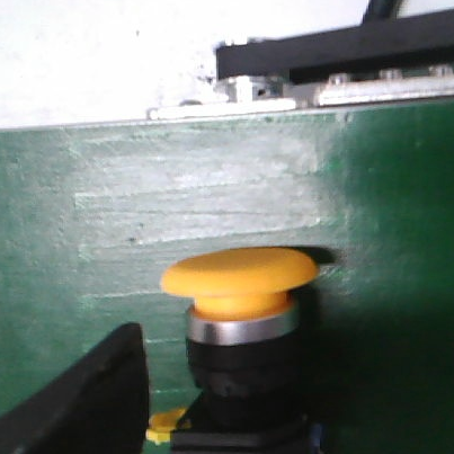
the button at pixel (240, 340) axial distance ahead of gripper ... 0.8 in
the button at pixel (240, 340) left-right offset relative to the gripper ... 0.7 in to the left
